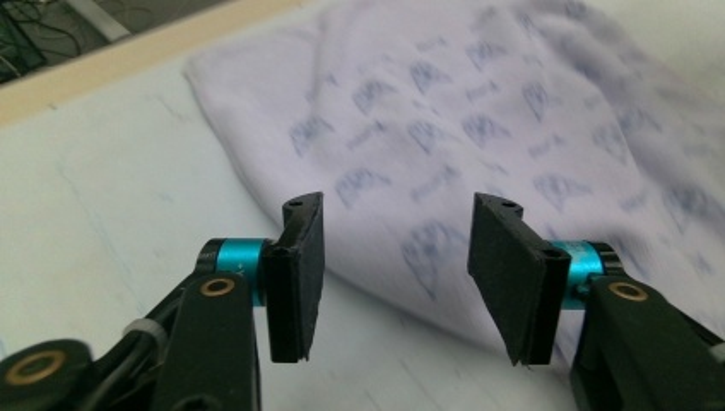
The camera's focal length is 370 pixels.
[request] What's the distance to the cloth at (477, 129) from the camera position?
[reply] approximately 24.1 cm
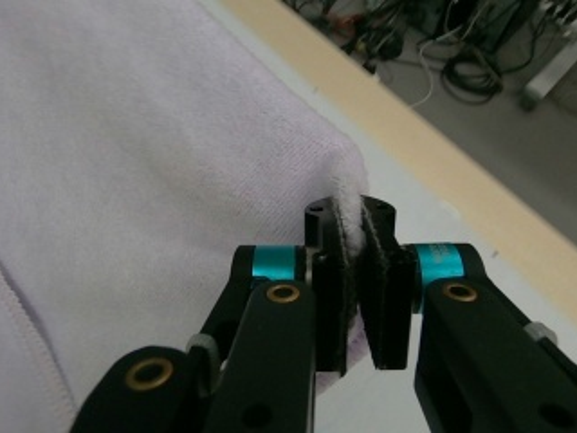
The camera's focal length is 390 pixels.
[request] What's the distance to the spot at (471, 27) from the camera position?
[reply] approximately 137.8 cm
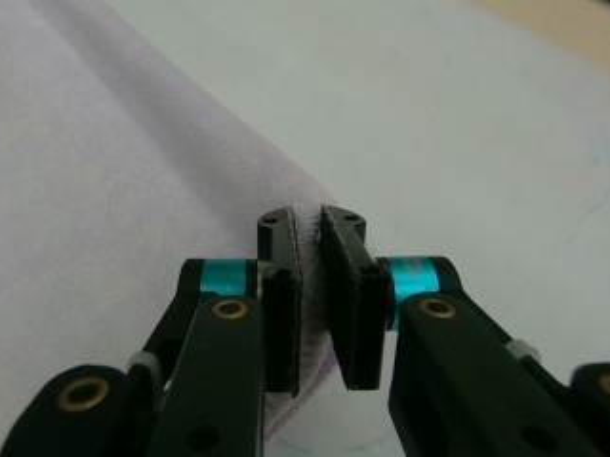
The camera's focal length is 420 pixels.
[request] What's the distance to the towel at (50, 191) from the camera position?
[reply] approximately 15.9 cm
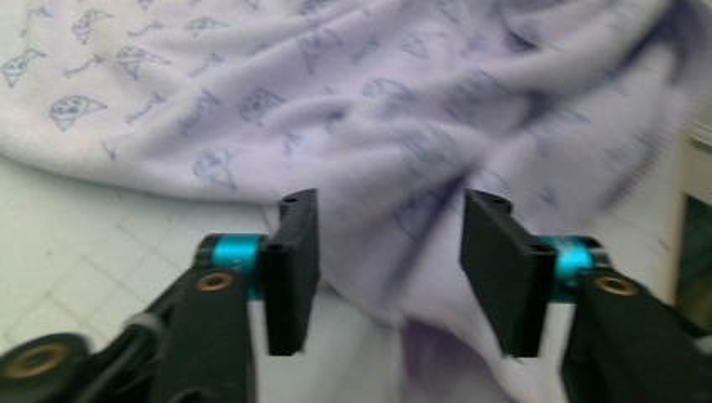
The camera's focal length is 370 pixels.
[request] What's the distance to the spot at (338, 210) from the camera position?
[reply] approximately 17.7 cm
